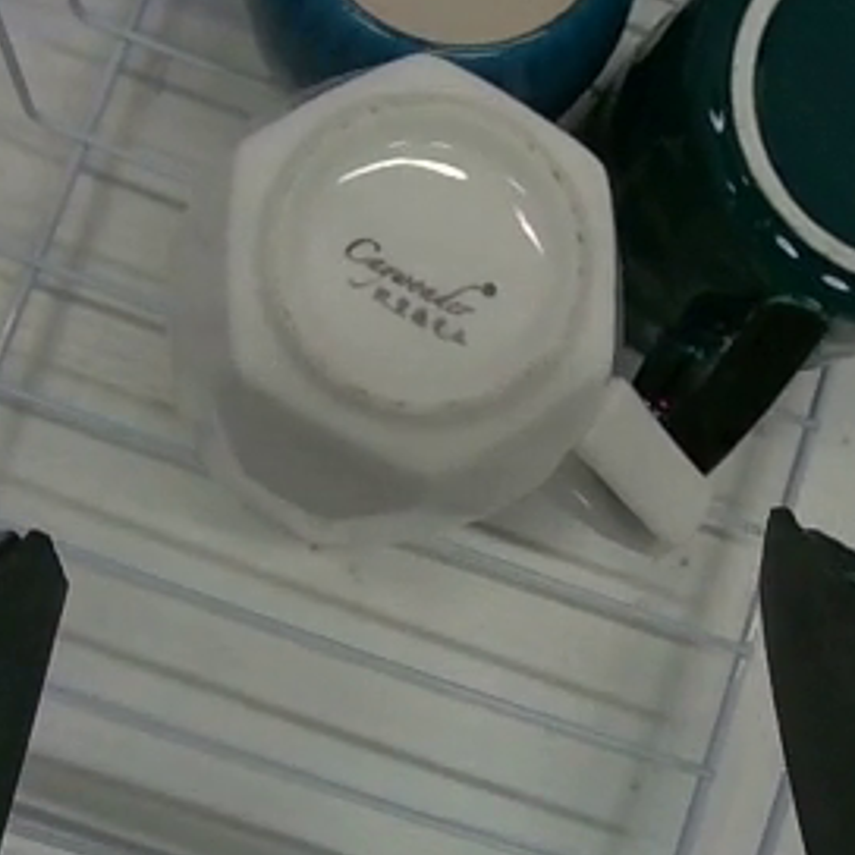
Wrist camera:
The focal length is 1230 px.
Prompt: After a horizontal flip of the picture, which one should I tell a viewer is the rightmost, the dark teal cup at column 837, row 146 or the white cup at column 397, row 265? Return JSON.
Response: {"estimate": "the white cup"}

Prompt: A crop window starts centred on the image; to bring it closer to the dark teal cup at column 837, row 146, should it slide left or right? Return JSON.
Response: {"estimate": "right"}

